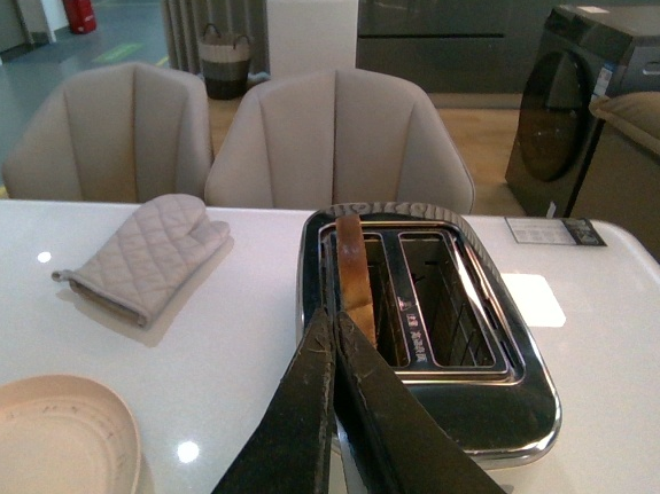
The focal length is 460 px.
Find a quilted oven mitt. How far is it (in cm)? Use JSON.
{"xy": [169, 236], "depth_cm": 68.6}
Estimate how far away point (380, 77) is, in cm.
90.7
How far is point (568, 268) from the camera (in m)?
0.658
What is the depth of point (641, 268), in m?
0.657
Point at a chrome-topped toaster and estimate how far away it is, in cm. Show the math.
Location: (455, 338)
Opposite edges: (307, 221), (559, 406)
Apparent size = √((559 − 307)² + (406 − 221)²) = 313 px
Actual size ≈ 23.9 cm
Distance from the camera = focal length × actual size ÷ apparent size = 460 × 23.9 ÷ 313 = 35.1 cm
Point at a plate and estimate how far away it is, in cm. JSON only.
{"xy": [44, 433], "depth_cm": 43.7}
